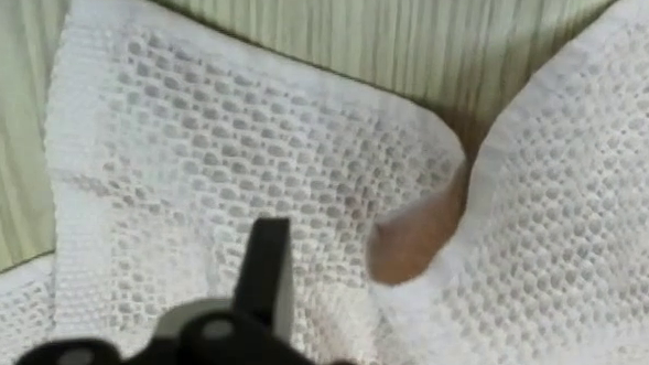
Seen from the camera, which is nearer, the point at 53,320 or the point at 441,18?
the point at 441,18

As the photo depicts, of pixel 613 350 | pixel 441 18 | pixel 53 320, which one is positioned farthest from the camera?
pixel 53 320

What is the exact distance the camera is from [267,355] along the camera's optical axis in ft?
0.35

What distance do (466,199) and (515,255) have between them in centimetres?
2.5

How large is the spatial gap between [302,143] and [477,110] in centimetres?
5.1

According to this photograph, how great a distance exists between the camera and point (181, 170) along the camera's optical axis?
238 millimetres

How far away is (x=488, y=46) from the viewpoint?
0.711 ft

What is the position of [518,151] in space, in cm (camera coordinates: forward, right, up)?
(21.5, 5.2, 0.8)

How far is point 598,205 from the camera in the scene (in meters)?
0.23

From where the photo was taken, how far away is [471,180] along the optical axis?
8.87 inches

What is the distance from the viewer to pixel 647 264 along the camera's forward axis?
0.25 meters

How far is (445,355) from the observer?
0.730ft

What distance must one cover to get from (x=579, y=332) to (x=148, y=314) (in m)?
0.14

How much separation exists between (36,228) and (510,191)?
0.15 m

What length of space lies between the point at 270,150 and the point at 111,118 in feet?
0.15

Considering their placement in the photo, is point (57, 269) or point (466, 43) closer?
point (466, 43)

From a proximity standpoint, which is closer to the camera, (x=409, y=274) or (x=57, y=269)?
(x=409, y=274)

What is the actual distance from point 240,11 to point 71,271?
108 millimetres

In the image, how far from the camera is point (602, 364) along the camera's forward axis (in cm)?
26.6

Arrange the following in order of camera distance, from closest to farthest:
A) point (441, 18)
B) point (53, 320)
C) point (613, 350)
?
point (441, 18)
point (613, 350)
point (53, 320)

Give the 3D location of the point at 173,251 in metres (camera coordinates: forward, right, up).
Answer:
(0.260, -0.048, -0.022)

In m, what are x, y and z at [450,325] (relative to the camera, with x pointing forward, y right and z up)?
(0.218, 0.034, -0.039)

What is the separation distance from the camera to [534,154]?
217mm
